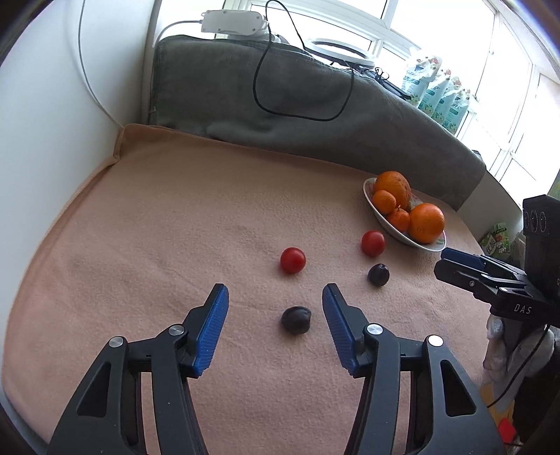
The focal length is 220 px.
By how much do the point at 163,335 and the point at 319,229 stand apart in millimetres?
223

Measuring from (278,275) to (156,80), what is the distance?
0.370 meters

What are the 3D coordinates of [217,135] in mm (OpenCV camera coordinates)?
(-103, -169, 341)

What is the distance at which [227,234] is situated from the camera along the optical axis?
221mm

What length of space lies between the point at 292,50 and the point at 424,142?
1.055 feet

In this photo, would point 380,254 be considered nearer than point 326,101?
Yes

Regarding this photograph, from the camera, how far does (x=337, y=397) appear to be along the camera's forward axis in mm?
125

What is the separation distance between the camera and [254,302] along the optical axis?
17.4 centimetres

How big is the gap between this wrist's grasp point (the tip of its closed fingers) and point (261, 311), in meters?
0.052

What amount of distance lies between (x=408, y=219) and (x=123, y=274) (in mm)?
365

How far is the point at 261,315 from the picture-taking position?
16.7cm

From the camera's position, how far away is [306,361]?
146 mm

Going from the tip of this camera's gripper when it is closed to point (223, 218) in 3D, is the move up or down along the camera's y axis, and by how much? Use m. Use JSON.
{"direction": "up", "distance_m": 0.050}

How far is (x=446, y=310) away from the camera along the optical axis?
0.689ft

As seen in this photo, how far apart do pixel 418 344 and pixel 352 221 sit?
9.70 inches

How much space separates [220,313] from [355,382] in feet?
0.425

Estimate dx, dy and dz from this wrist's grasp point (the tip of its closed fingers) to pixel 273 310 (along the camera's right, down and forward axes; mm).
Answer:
(-2, 32, 43)

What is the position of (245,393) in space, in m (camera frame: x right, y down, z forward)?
(-0.021, 0.112, 0.117)

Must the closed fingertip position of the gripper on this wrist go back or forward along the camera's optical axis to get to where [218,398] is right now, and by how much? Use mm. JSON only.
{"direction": "back", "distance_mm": 21}

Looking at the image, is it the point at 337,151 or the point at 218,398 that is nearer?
the point at 218,398

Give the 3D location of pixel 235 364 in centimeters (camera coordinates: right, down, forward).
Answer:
(-2.9, 9.5, 13.2)

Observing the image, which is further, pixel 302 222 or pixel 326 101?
pixel 326 101

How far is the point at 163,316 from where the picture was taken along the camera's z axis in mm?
143

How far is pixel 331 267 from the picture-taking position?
0.227 m

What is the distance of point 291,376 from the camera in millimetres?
134

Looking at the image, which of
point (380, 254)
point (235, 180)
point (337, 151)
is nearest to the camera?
point (380, 254)

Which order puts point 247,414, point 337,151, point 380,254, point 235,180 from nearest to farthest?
point 247,414, point 380,254, point 235,180, point 337,151
